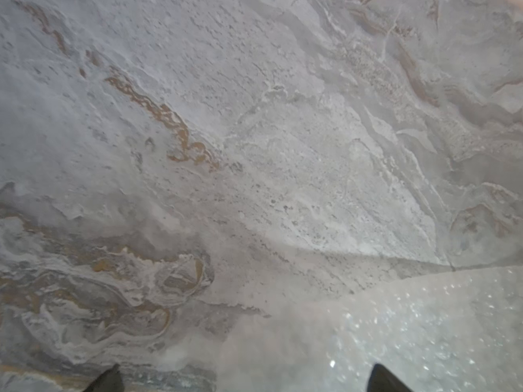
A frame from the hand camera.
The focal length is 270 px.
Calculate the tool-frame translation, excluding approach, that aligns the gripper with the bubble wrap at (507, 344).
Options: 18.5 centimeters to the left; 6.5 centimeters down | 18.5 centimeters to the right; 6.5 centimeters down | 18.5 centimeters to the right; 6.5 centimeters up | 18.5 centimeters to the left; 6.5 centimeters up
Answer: 18.5 centimeters to the right; 6.5 centimeters down
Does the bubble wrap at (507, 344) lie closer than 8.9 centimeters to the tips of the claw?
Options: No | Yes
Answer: No
